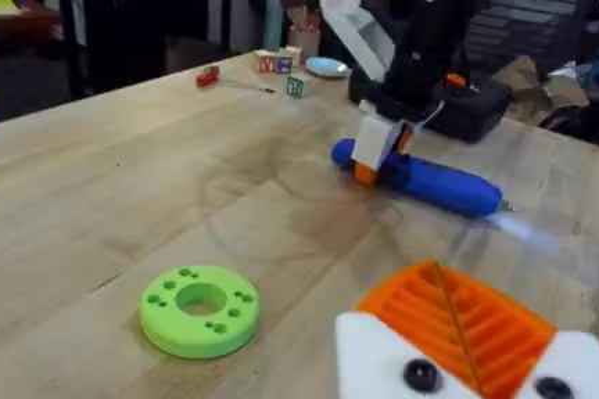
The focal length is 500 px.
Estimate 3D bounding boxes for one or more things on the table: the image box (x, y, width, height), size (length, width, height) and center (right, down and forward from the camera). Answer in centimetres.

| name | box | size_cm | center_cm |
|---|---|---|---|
| green plastic disc | [139, 266, 120, 93] | [8.5, 7.9, 2.1] | [-7.5, 8.7, 37.5] |

